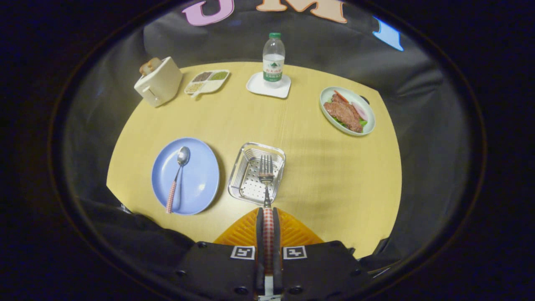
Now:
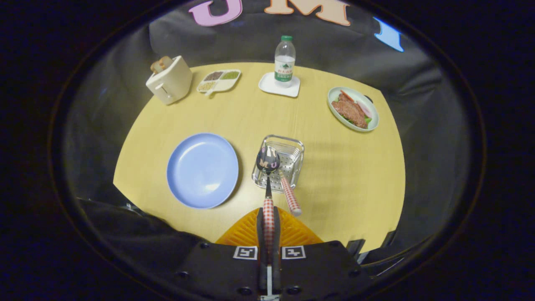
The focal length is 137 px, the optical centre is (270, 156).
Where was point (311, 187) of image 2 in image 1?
[299, 194]
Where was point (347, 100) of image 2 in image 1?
[341, 102]
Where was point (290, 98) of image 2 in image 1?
[279, 100]
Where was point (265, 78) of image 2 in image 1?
[253, 79]
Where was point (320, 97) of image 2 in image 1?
[312, 98]
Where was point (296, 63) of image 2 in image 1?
[286, 62]
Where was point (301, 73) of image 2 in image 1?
[292, 73]
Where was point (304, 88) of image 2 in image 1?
[295, 88]
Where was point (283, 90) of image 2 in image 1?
[272, 91]
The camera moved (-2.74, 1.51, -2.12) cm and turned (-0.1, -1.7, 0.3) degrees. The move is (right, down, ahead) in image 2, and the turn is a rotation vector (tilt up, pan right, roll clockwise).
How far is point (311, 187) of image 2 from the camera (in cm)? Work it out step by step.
Same point in image 1: (299, 194)
Lens distortion: too large to triangulate
Depth by eye ~ 30.7 cm
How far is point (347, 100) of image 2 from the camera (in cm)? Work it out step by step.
Same point in image 1: (341, 102)
Lens distortion: too large to triangulate
Depth by eye ~ 37.1 cm
